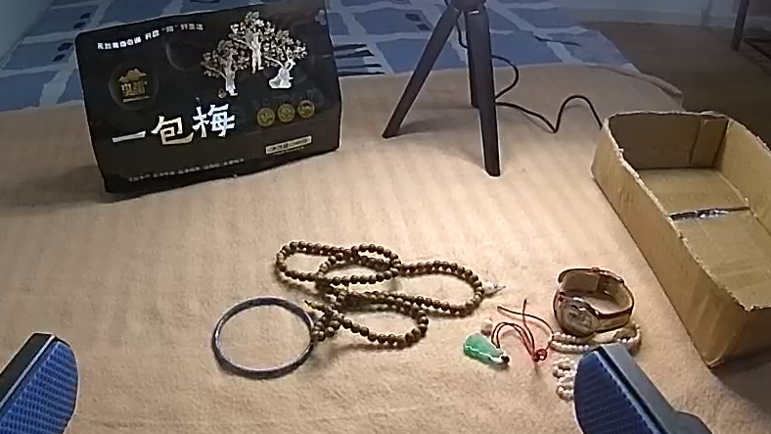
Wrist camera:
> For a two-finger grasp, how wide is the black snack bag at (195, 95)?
6.1 inches
